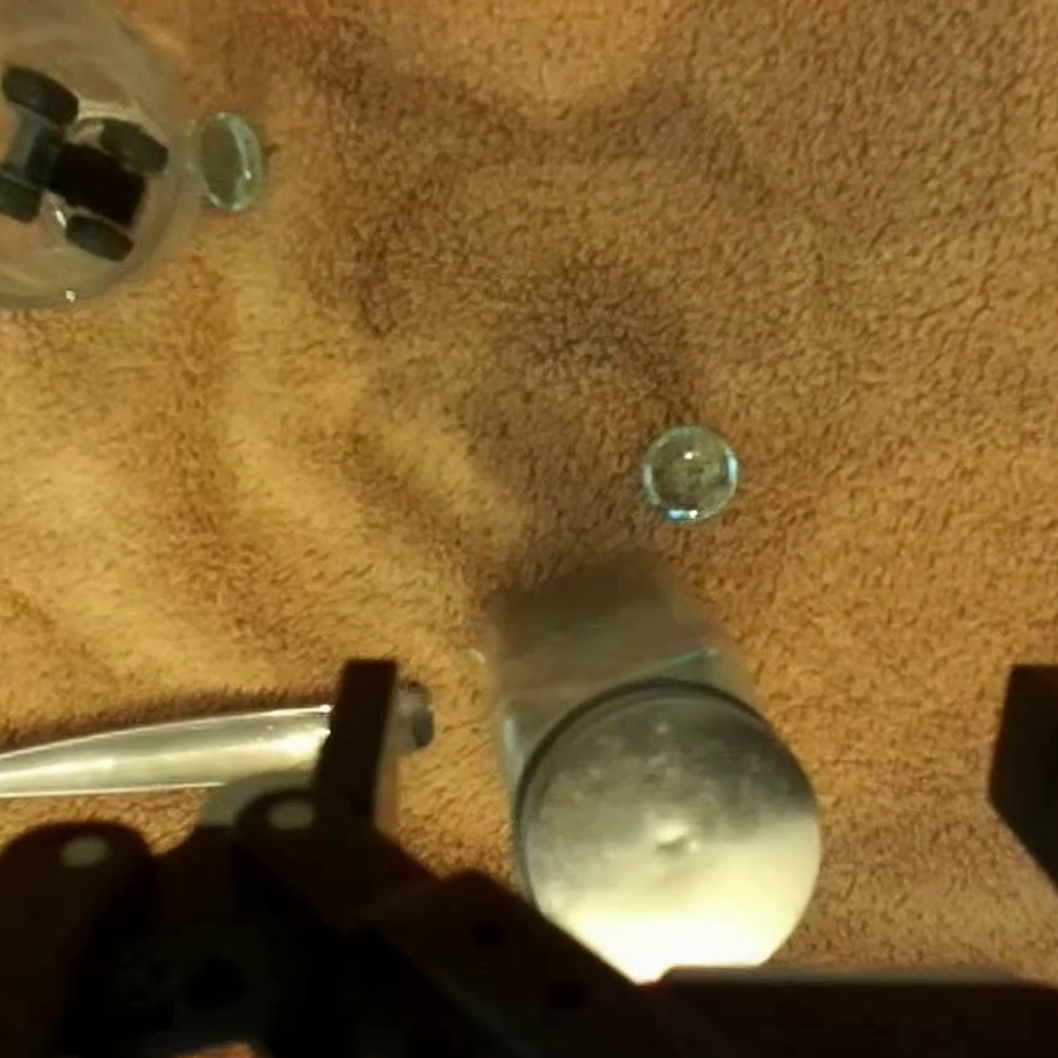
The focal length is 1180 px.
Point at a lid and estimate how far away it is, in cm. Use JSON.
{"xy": [667, 813], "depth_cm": 16.2}
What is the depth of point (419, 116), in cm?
24.1
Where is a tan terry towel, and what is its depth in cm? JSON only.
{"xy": [1037, 254], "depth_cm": 24.8}
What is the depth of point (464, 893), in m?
0.096
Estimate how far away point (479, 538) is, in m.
0.260
